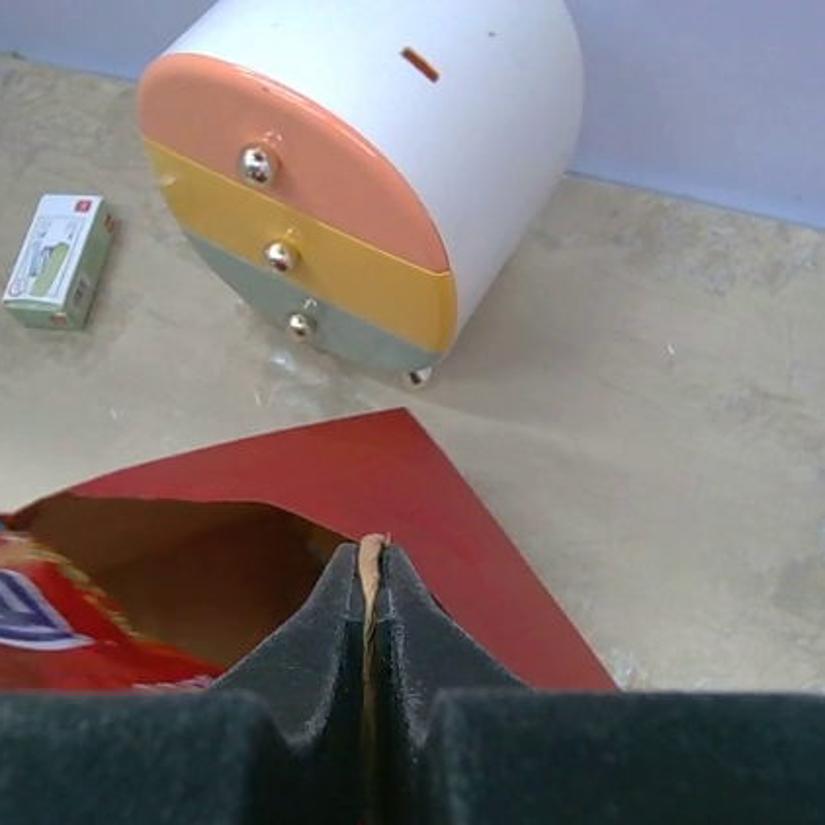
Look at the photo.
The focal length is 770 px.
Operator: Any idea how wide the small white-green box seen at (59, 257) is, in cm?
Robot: Close to 6.4 cm.
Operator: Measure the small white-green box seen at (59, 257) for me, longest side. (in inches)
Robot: 4.6 in end to end.
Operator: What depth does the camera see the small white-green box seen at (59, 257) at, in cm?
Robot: 61.2 cm, roughly.
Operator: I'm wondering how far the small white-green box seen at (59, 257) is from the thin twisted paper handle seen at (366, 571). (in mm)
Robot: Just about 579 mm.
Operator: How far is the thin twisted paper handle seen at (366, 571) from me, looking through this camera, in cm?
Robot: Roughly 12.9 cm from the viewpoint.
